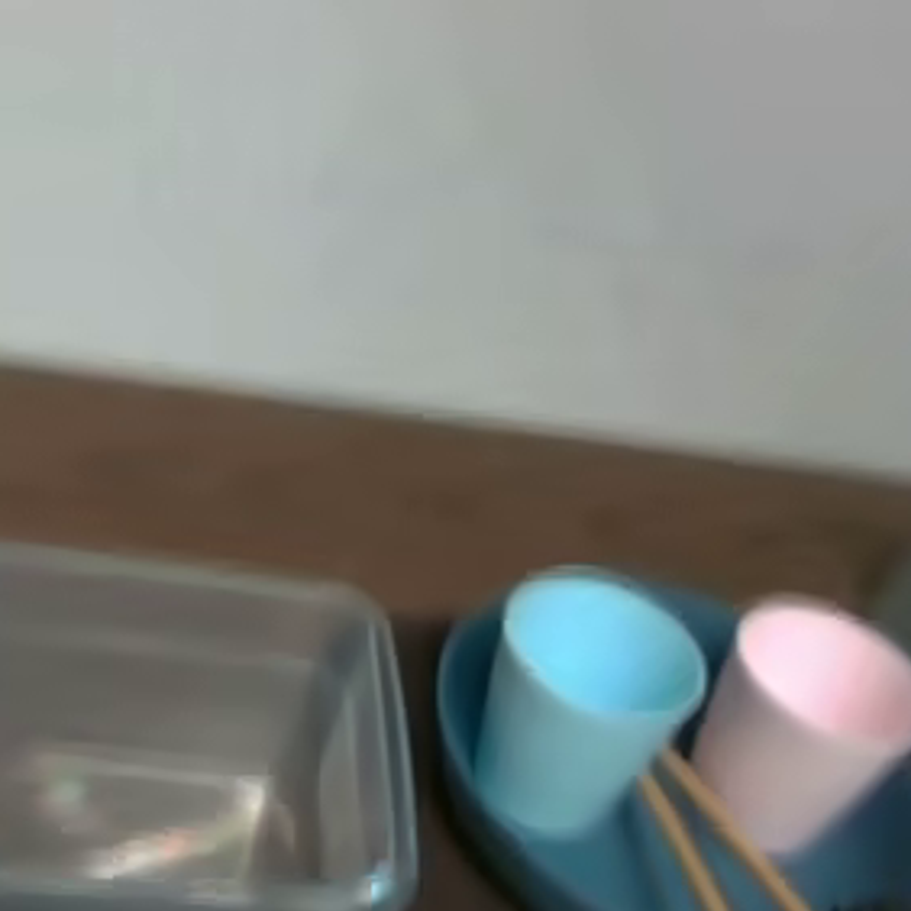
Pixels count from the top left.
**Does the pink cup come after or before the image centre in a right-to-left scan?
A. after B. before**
B

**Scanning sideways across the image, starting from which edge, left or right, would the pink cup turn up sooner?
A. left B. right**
B

